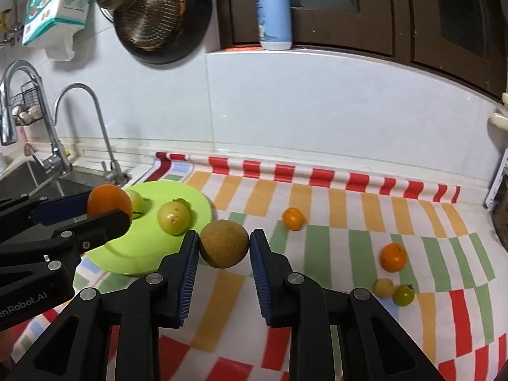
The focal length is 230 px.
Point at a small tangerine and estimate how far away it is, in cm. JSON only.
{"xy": [293, 218], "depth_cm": 31.3}
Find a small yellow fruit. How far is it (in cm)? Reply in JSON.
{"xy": [384, 288], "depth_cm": 19.2}
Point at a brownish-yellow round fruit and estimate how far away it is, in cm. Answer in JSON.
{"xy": [223, 244], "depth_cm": 10.9}
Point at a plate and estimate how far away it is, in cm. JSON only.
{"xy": [126, 253], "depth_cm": 29.2}
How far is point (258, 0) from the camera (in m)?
0.298
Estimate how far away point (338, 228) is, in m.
0.312
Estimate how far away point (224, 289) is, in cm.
24.6
